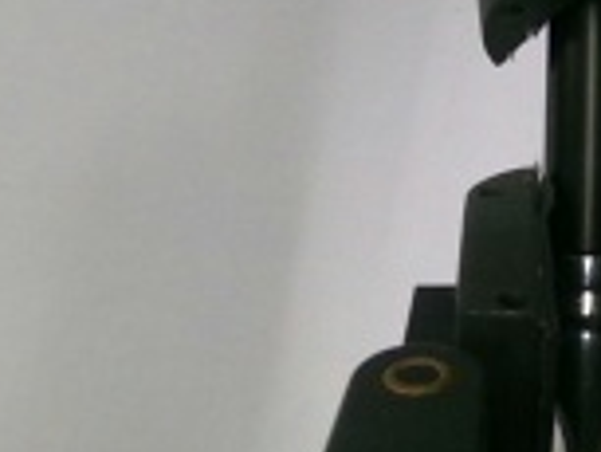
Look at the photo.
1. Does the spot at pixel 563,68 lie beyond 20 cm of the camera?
No.
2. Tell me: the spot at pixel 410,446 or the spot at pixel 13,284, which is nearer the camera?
The spot at pixel 410,446.
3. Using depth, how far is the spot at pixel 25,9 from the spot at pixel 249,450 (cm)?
12.0 cm.
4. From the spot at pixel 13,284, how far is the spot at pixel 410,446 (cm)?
17.4 cm.
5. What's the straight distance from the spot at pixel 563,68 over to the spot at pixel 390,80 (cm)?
12.3 cm.
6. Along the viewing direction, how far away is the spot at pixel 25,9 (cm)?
22.7 cm.
